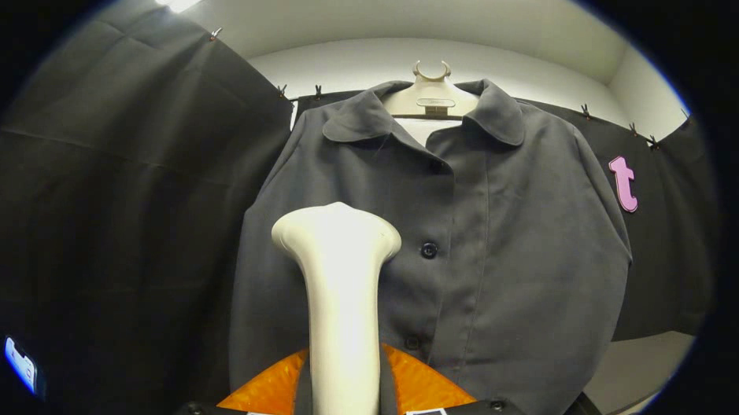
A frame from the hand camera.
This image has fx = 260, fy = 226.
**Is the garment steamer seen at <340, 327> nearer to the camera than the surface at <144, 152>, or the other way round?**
The garment steamer seen at <340, 327> sits closer.

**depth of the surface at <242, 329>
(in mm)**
I'd say 220 mm.

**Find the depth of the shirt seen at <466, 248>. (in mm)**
Looks like 222 mm.

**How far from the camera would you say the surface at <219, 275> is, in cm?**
Estimated at 71.8 cm.

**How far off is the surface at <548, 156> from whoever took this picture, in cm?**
I'd estimate 24.4 cm.

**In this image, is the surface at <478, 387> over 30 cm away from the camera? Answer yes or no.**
No.

